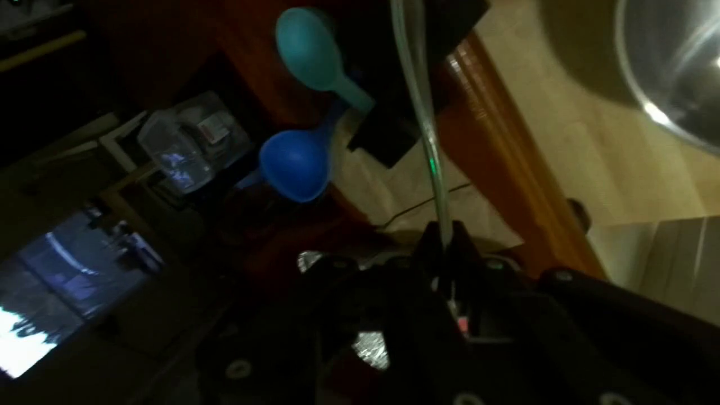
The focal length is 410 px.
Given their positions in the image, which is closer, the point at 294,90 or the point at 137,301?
the point at 294,90

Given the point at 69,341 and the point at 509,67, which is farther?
the point at 69,341

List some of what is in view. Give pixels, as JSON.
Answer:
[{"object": "fork", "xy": [433, 163]}]

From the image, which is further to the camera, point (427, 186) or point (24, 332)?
point (24, 332)

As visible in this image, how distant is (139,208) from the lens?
337.0cm

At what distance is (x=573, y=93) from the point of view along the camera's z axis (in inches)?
17.15

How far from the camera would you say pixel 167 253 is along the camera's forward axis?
10.385ft

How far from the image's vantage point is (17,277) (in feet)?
10.350

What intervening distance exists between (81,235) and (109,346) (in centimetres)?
94.1

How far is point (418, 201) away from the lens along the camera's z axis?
1.562 feet

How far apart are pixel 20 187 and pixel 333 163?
3.688 m

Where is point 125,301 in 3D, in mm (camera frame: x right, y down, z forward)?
(-2008, 820, 3490)

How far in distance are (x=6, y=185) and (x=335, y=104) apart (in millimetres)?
3729

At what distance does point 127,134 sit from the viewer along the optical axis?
321.7 centimetres

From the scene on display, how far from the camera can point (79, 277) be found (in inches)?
132.34

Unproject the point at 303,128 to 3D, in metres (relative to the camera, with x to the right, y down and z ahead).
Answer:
(-0.071, -0.090, 0.492)

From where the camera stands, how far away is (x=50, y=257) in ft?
10.690

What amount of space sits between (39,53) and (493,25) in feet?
10.281
